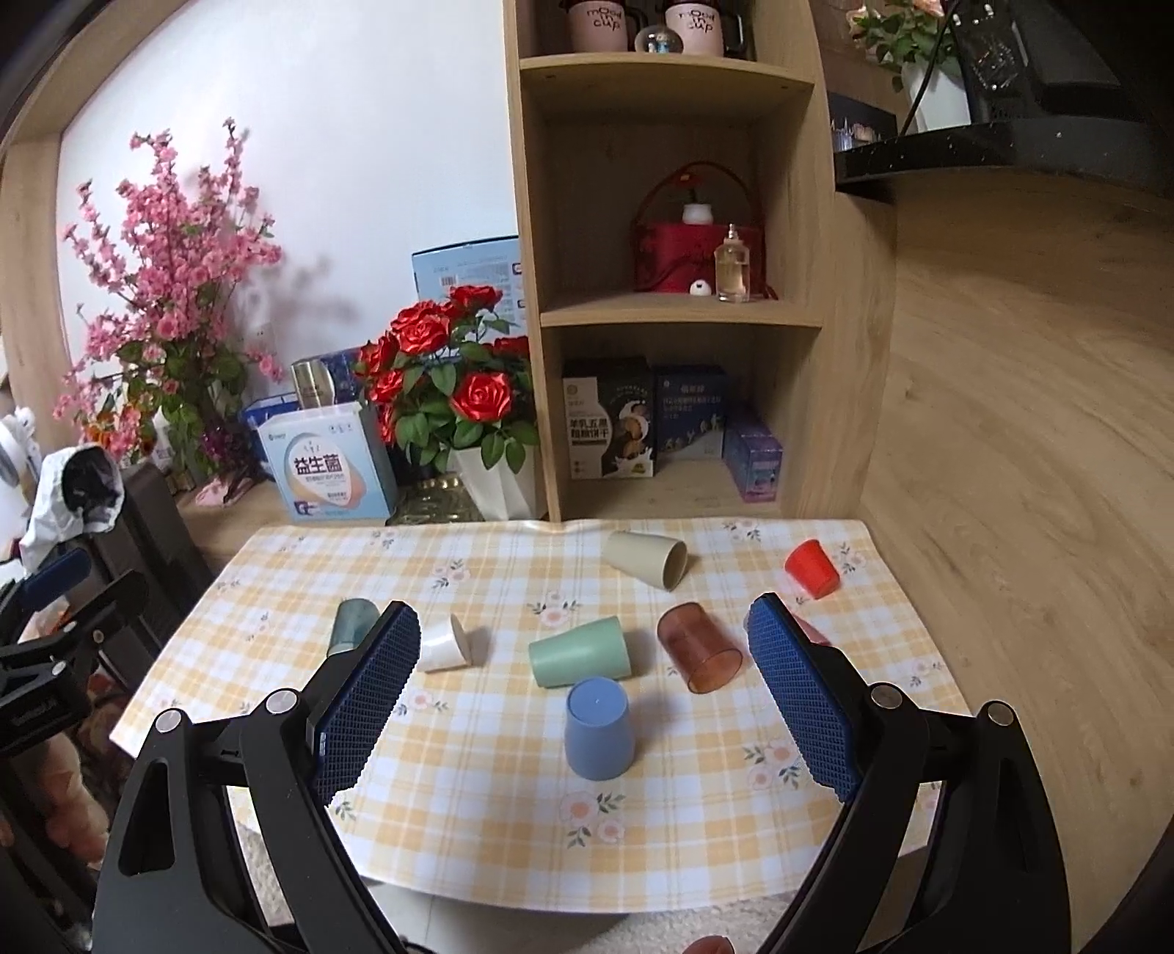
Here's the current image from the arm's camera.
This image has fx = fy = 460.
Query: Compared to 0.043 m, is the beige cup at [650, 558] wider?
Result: Yes.
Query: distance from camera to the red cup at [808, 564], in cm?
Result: 56.2
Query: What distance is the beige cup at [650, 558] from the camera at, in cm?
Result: 59.3
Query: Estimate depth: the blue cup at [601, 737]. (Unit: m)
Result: 0.343
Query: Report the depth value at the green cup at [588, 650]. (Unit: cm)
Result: 46.2
